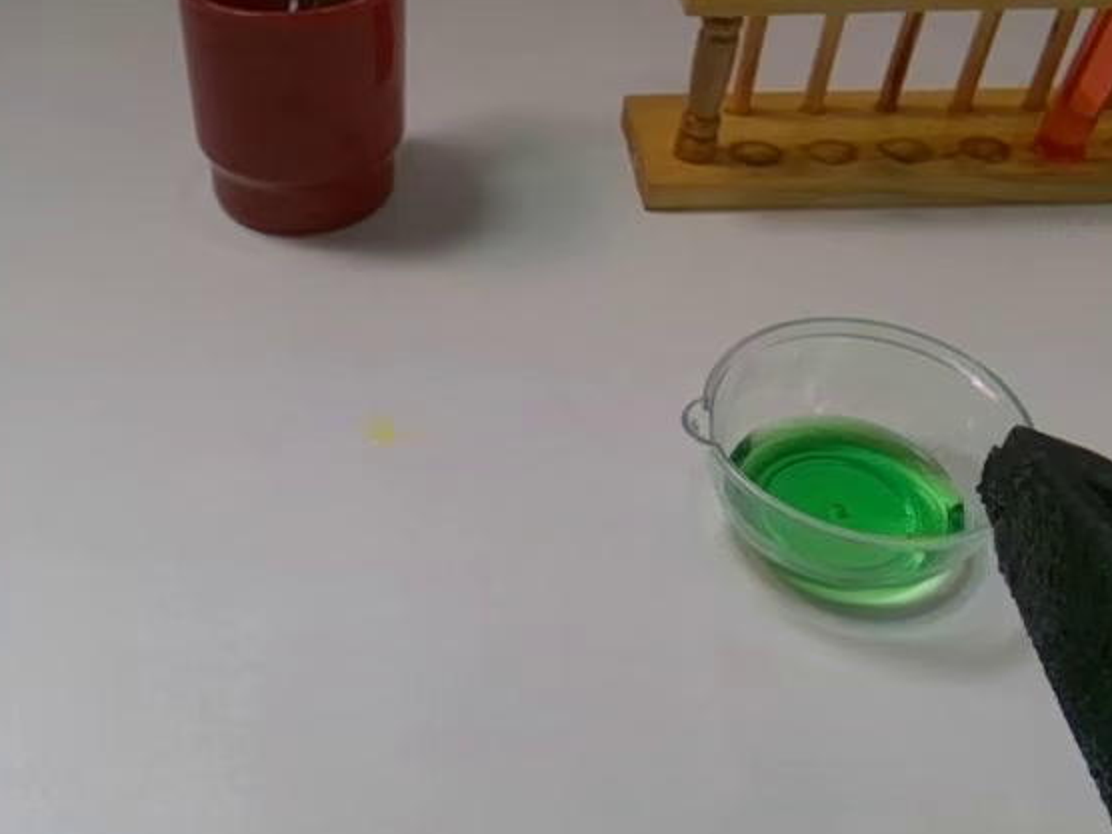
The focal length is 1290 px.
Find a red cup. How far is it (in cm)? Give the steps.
Location: (291, 69)
Endpoints: (189, 75), (403, 75)
Apparent size = 403 - 189 = 214 px
Physical size ≈ 7.3 cm
Depth = focal length × physical size / apparent size = 1290 × 7.3 / 214 = 44.0 cm
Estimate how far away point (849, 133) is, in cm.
50.0
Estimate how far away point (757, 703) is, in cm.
33.8
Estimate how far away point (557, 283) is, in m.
0.458
